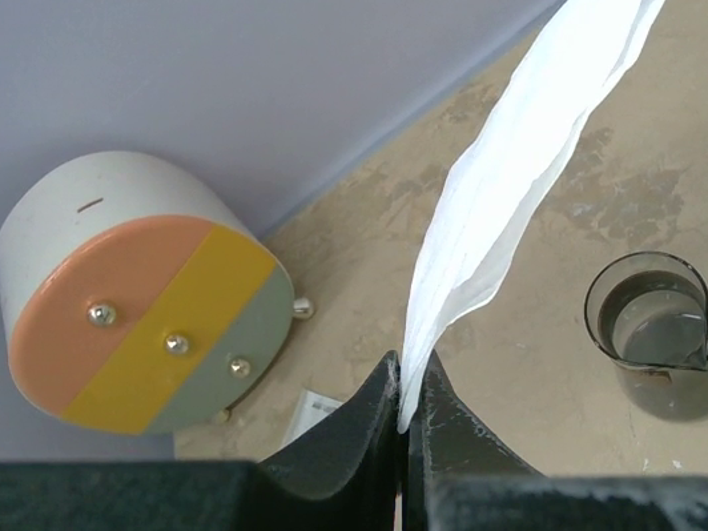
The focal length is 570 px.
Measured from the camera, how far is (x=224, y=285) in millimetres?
561

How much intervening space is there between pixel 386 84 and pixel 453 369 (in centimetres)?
35.2

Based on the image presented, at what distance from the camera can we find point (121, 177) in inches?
22.41

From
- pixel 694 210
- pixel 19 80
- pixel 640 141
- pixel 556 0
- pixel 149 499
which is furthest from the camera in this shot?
pixel 556 0

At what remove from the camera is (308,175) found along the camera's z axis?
2.443 feet

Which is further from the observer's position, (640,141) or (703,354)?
(640,141)

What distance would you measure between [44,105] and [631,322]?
1.887ft

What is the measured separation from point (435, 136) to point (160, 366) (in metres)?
0.379

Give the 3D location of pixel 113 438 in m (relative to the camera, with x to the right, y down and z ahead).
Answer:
(-0.268, 0.196, 0.696)

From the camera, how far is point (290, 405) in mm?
625

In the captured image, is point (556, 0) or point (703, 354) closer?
point (703, 354)

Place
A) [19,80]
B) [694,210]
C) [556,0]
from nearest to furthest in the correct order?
[694,210], [19,80], [556,0]

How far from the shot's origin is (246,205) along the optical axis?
0.753 metres

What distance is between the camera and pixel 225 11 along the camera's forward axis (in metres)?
0.577

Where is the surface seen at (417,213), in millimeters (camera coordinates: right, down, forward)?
(71, -57, 628)

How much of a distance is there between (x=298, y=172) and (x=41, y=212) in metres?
0.283

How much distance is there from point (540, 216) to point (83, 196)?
0.416 metres

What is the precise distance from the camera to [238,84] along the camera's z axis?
0.635 metres

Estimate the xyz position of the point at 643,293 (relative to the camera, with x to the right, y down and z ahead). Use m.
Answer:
(0.192, 0.019, 0.356)

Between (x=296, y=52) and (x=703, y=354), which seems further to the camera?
(x=296, y=52)

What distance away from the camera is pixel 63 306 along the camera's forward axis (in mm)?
496

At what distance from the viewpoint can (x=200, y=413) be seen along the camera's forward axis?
0.624 meters

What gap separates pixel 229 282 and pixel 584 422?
1.125 ft
